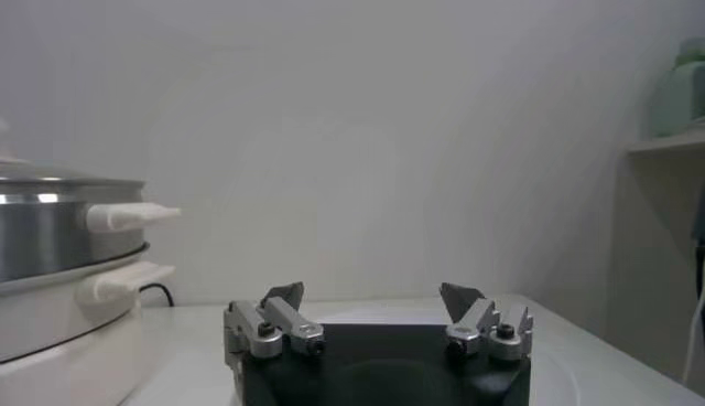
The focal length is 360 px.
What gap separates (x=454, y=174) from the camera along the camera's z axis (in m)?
0.67

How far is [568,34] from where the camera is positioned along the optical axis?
26.10 inches

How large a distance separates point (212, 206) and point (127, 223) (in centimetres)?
34.4

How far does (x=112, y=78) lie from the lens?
0.63 meters

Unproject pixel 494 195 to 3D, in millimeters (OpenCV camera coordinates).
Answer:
(260, -17, 680)

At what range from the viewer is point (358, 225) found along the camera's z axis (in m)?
0.67

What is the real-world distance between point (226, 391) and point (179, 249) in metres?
0.35

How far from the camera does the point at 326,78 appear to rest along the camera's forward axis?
25.64 inches

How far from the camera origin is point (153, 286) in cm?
66.1

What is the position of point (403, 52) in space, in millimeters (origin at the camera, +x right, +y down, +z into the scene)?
(85, -276, 653)

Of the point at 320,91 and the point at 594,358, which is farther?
the point at 320,91

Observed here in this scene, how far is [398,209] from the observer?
673 mm

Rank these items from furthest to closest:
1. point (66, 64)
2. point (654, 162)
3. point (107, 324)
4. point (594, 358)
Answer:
point (654, 162) → point (66, 64) → point (594, 358) → point (107, 324)

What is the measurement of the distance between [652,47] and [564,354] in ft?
2.00

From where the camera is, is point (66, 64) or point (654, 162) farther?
point (654, 162)

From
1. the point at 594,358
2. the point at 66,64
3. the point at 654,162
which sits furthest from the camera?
the point at 654,162

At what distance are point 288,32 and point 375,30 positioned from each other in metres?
0.16

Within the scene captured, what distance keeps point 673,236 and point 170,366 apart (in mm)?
901

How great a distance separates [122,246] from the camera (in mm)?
346

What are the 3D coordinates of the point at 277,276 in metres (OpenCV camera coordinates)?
(-0.148, 0.133, 0.669)

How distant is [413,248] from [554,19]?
0.50m

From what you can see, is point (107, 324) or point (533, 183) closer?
point (107, 324)

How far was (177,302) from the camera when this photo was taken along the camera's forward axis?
66.5 cm
